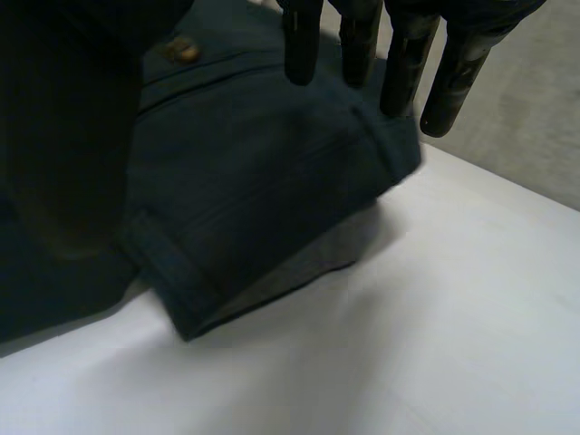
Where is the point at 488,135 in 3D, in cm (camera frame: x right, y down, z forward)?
(34.1, -13.4, 59.9)

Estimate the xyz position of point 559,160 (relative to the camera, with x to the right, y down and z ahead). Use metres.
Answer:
(0.419, -0.082, 0.543)

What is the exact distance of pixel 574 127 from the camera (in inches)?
20.59

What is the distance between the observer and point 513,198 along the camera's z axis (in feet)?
1.717

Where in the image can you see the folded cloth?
(264, 181)

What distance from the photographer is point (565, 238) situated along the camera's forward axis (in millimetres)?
457

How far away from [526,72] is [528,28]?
0.203 ft

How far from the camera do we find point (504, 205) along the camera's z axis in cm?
49.7

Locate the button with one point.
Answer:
[182, 50]

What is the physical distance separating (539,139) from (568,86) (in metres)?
0.080

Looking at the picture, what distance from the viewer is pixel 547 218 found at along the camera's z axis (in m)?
0.490

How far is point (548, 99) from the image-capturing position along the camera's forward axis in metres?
0.535

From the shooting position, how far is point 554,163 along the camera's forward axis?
1.797ft

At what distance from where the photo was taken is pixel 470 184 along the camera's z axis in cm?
53.0
